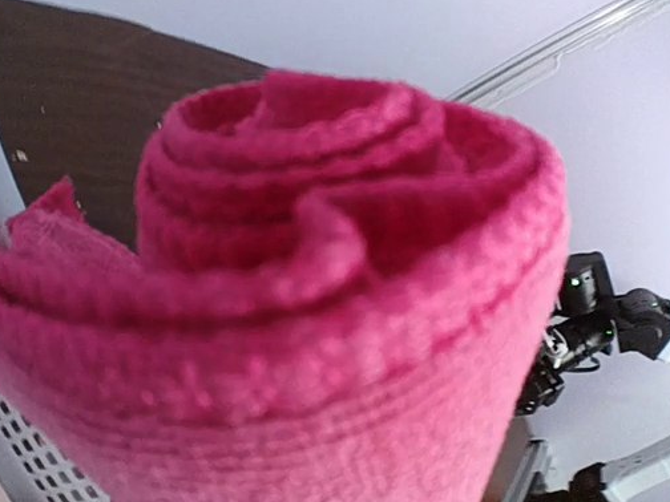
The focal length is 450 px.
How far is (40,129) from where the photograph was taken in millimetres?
270

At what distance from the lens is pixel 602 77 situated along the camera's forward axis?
72.0 cm

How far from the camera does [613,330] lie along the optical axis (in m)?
0.470

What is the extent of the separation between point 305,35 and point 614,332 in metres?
0.546

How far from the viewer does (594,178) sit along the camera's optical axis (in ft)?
2.448

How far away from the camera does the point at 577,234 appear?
77.1cm

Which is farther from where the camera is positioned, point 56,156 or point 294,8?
point 294,8

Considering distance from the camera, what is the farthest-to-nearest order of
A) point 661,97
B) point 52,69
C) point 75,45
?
point 661,97 → point 75,45 → point 52,69

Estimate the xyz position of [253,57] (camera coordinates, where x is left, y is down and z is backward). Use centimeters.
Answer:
(10.6, -25.3, -54.2)

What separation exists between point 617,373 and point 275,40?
2.758ft

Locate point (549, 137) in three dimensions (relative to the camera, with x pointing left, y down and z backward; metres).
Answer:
(-0.421, -0.225, -0.792)

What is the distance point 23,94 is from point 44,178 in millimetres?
75

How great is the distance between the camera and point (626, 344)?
1.467 ft

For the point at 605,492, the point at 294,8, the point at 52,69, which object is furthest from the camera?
the point at 605,492

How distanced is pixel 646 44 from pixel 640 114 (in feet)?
0.485

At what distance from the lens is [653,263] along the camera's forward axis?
2.254 ft

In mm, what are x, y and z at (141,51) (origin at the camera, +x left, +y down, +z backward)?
(192, -199, -387)

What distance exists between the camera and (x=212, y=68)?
1.533 ft

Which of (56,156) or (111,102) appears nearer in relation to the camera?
(56,156)

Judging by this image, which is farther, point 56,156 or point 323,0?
point 323,0

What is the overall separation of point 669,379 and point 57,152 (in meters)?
0.998

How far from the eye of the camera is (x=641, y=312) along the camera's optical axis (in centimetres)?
43.8

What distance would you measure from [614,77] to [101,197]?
0.874 metres
